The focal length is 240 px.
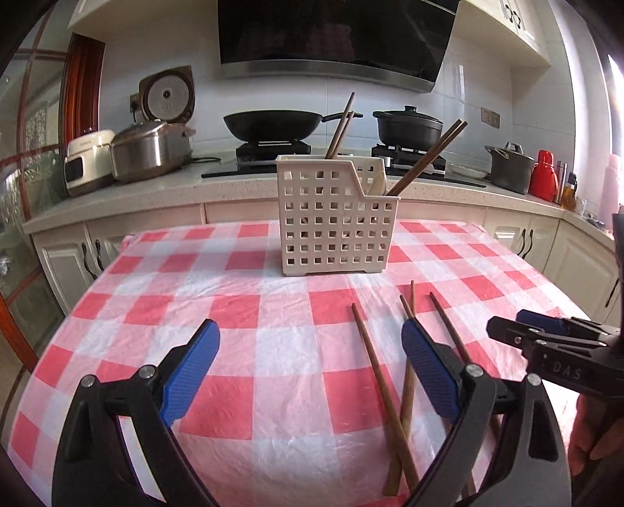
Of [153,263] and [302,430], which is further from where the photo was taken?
[153,263]

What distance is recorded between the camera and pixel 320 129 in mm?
936

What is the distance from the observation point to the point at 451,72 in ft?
2.664

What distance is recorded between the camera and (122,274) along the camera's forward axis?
0.988ft

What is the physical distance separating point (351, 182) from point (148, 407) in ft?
0.863

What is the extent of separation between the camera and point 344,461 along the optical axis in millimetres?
114

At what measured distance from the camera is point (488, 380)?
61 millimetres

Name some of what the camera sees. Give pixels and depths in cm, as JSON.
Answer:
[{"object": "white perforated plastic basket", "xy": [332, 218], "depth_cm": 28.4}]

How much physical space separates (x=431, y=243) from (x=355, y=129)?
75.8 cm

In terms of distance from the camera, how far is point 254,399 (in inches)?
6.23

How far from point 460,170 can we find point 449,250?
62.7 cm

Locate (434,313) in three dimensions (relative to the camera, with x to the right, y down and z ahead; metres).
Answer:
(0.142, 0.066, 0.246)

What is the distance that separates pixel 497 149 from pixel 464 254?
2.101ft

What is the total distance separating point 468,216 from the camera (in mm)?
547

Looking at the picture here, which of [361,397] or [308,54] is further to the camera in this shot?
[308,54]

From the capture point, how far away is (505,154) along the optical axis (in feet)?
2.034

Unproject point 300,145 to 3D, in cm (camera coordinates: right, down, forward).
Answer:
(-3.1, -32.4, 64.9)

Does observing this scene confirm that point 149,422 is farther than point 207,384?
No
